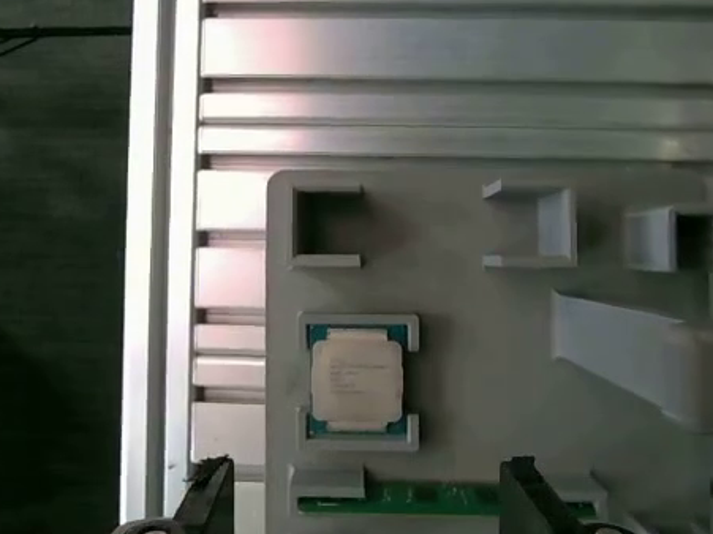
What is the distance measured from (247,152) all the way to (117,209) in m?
0.930

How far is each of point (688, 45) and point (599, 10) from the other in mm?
47

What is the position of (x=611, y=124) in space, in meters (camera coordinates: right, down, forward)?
(0.129, -0.073, 0.318)

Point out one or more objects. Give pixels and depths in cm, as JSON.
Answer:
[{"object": "cpu", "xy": [354, 379], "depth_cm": 30.0}, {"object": "thin green circuit strip", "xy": [441, 495], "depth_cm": 30.5}, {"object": "slanted post", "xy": [663, 356], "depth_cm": 18.9}, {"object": "grey fixture plate", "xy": [457, 319], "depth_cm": 31.5}]

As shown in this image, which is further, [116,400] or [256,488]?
[116,400]

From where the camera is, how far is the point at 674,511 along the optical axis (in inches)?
12.52

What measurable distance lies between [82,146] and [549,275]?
107.4 centimetres

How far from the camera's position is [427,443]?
0.316 m

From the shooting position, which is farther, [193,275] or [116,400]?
[116,400]

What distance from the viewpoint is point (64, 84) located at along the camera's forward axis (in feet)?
3.807

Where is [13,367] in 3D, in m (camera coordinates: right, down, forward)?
(-0.648, 0.190, 1.163)

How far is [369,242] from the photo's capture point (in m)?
0.314

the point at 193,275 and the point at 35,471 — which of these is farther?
the point at 35,471

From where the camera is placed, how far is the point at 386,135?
319 mm

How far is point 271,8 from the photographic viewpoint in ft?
1.046

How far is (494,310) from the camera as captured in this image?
0.315 meters

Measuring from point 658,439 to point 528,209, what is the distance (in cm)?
13.0

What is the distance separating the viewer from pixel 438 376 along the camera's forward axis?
0.315m
